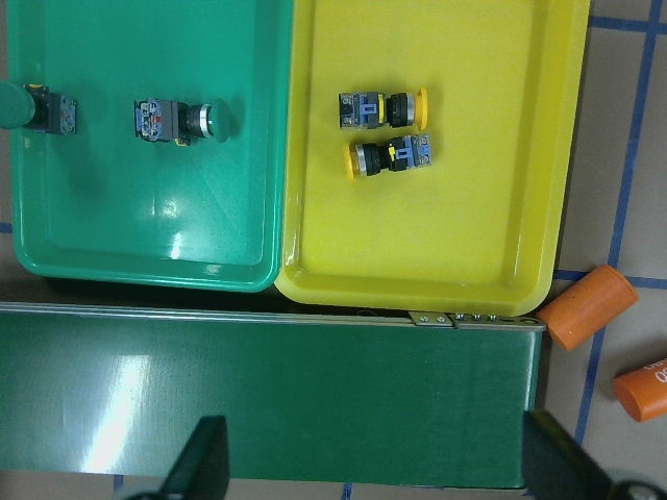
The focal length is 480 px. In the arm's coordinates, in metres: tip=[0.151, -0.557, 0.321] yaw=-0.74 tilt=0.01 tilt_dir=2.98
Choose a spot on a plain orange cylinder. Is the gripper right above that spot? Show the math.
Plain orange cylinder: pixel (602, 294)
Spot straight below the gripper: (351, 277)
Error right in the image ~ 0.234 m
Error up in the image ~ -0.016 m
Image right, in the arm's axes = (cos(yaw), sin(yaw)) = (cos(-0.74), sin(-0.74)) = (0.738, -0.674)
Image up, in the arm's axes = (-sin(yaw), cos(yaw)) = (0.674, 0.738)
Move = error right * image right + error up * image up = 0.234 * (0.738, -0.674) + (-0.016) * (0.674, 0.738) = (0.162, -0.170) m
Goal = tip + move = (0.151, -0.557) + (0.162, -0.170) = (0.313, -0.727) m
Distance to move = sqrt(0.162**2 + (-0.170)**2) = 0.235 m
Lined up (within 0.02 m)? 0.235 >= 0.02, so no
